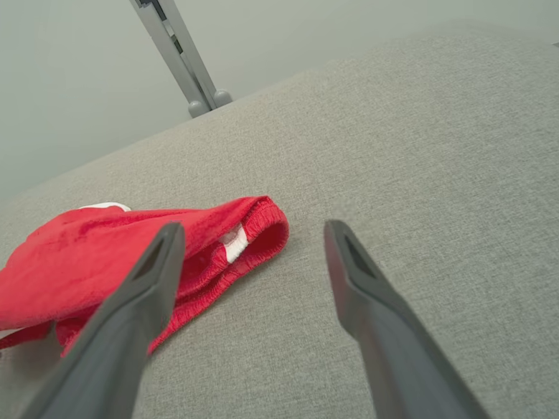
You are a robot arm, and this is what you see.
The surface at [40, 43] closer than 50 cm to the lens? No.
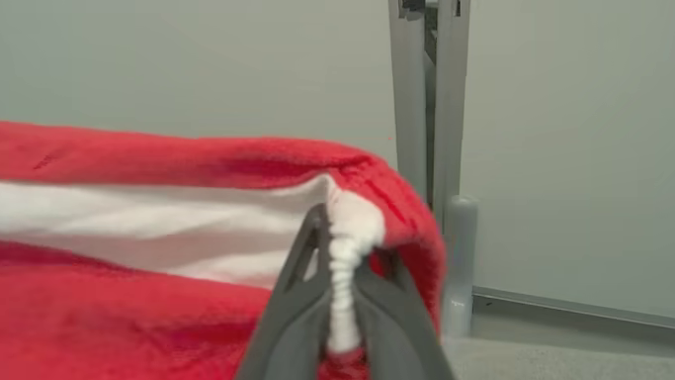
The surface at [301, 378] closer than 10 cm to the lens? Yes.
